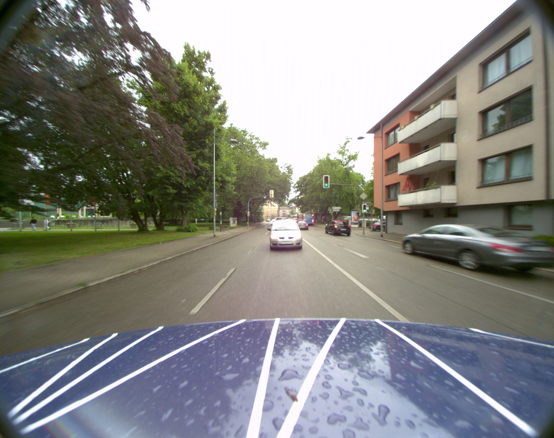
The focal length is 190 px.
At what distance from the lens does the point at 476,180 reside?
37.6 feet

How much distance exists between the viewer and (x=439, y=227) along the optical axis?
14.4 meters

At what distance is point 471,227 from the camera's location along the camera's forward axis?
1218 cm

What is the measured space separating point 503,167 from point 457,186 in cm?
228

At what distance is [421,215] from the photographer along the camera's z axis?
638 inches

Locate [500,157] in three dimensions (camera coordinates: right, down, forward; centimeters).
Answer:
(1199, -343, 1050)

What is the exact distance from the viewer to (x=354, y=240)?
49.8 feet

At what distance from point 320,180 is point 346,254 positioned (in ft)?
119

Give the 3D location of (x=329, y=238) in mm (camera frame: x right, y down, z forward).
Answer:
(4322, 1482, 16261)

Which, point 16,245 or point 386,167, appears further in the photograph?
point 386,167

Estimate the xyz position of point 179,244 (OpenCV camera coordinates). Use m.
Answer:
(-6.67, 1.56, 13.21)

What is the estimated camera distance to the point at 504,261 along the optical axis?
5023mm

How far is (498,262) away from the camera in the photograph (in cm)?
507

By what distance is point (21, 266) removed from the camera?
254 inches

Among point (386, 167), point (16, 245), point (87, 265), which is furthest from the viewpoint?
point (386, 167)

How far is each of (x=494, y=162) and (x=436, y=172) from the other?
4536mm

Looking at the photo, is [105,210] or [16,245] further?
[105,210]

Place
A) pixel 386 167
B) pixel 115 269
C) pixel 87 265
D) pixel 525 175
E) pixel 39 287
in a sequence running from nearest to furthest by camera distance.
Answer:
pixel 39 287 < pixel 115 269 < pixel 87 265 < pixel 525 175 < pixel 386 167

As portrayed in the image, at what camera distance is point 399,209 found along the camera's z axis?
18.3 metres

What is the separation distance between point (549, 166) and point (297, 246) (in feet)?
37.7

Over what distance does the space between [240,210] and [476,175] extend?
133 feet

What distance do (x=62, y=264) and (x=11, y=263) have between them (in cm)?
159
